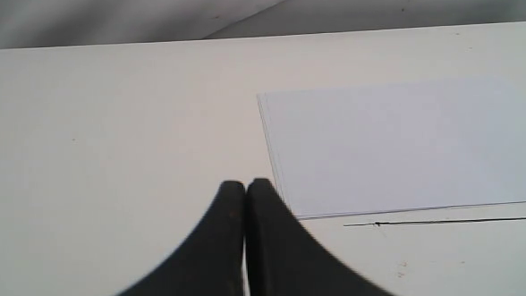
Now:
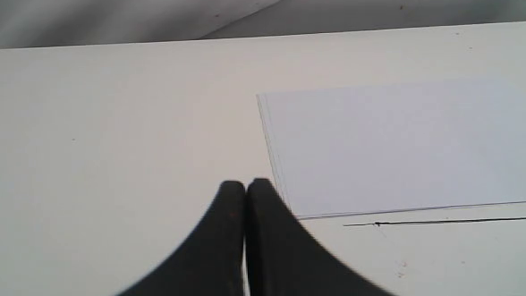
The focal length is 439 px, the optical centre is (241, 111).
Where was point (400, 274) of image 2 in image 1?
[400, 275]
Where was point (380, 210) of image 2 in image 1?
[380, 210]
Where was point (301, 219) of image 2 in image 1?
[301, 219]
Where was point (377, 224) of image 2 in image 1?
[378, 224]
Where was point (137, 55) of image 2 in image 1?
[137, 56]
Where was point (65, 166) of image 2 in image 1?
[64, 166]
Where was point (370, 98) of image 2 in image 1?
[371, 99]
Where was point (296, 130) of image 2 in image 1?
[296, 130]
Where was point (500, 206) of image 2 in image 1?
[501, 206]
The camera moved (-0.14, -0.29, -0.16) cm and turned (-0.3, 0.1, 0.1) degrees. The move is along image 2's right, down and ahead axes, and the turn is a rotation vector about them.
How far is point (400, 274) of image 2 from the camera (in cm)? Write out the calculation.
Same point in image 1: (400, 275)
Lens distortion: small
With the camera's turn undone = (400, 275) rotated by (0.3, -0.1, -0.1) degrees = (399, 272)
Shift in y = 272 - 274 = -2 px, too small to triangulate
Depth by eye: about 32.2 cm
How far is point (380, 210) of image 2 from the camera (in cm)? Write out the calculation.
Same point in image 1: (380, 210)
Lens distortion: small
With the camera's turn undone = (380, 210) rotated by (0.3, -0.1, -0.1) degrees = (379, 207)
Shift in y = 207 - 210 = -3 px, too small to triangulate
Depth by eye: about 37.4 cm
